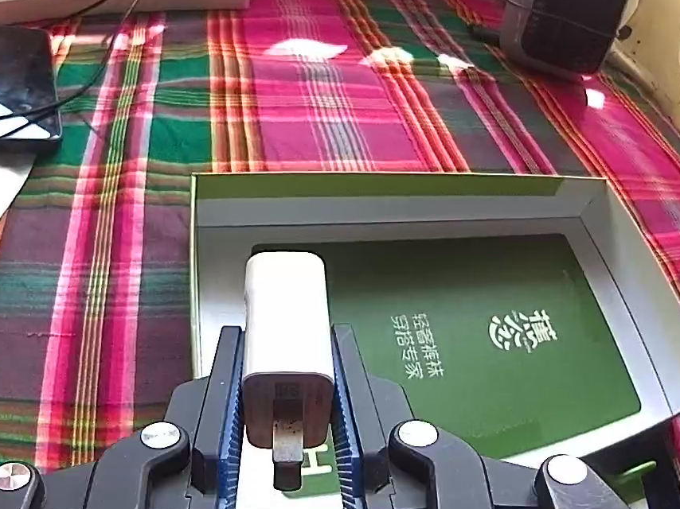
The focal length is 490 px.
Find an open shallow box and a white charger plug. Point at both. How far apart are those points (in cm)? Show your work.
Open shallow box: pixel (614, 223), depth ~ 24.4 cm
White charger plug: pixel (287, 326), depth ~ 10.4 cm
Gap in the image plane ~ 19.7 cm
Depth gap = 24.4 - 10.4 = 14.0 cm
Distance = sqrt(gap in the image plane**2 + depth gap**2) = sqrt(19.7**2 + 14.0**2) = 24.2 cm
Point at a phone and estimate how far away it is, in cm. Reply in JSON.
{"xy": [1, 87], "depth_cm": 26.9}
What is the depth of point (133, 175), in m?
0.254
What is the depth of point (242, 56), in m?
0.351
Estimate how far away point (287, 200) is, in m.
0.230
